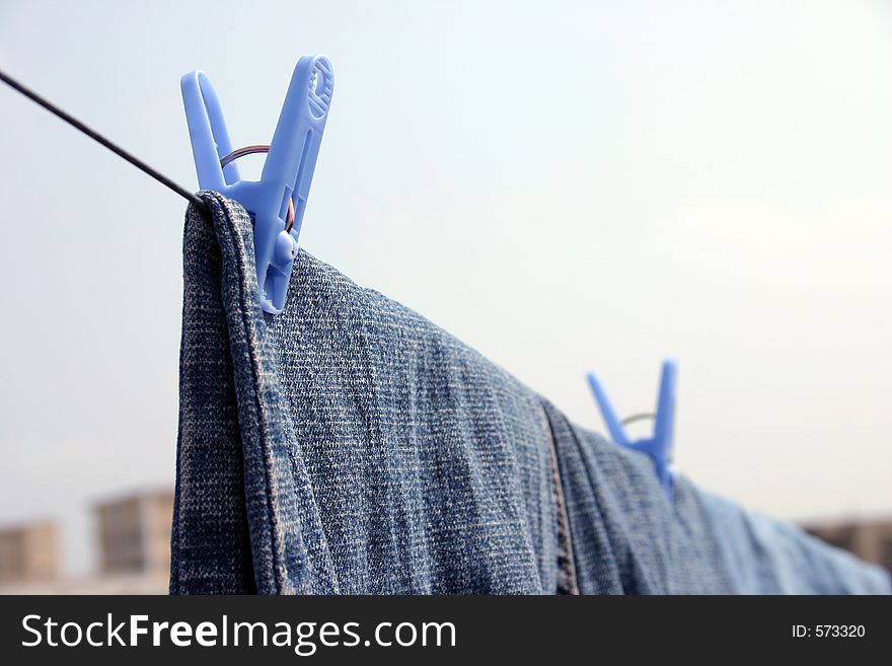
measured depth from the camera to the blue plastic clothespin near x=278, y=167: 41.5 cm.
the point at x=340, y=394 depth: 44.9 cm.
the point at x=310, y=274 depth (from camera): 44.8 cm.
